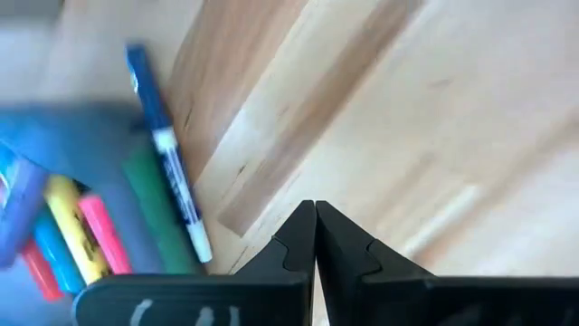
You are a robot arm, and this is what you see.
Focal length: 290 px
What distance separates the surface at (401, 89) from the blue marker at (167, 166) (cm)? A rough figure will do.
13 cm
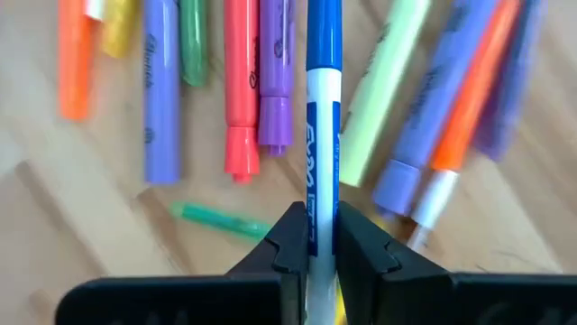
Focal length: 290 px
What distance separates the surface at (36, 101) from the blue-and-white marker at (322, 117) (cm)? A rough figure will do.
18 cm
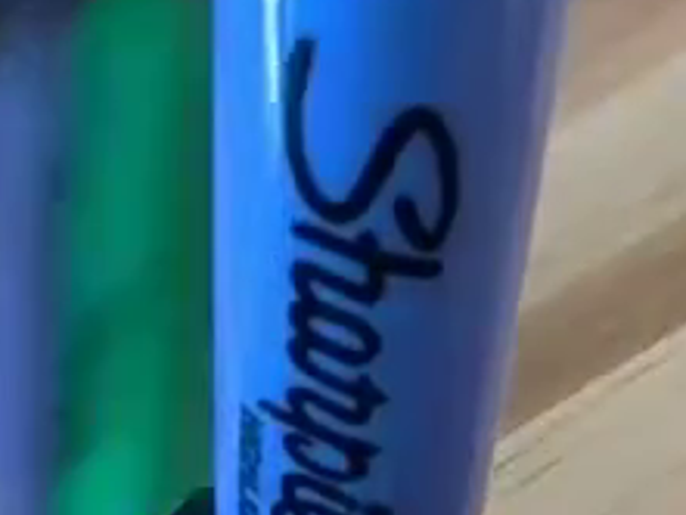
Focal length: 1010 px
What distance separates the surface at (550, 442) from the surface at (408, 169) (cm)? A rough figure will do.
15 cm
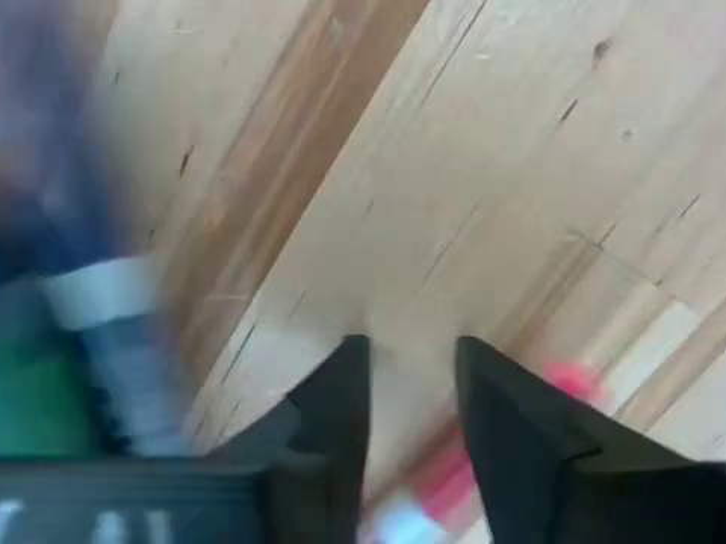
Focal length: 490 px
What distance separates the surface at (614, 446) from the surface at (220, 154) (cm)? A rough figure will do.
7 cm
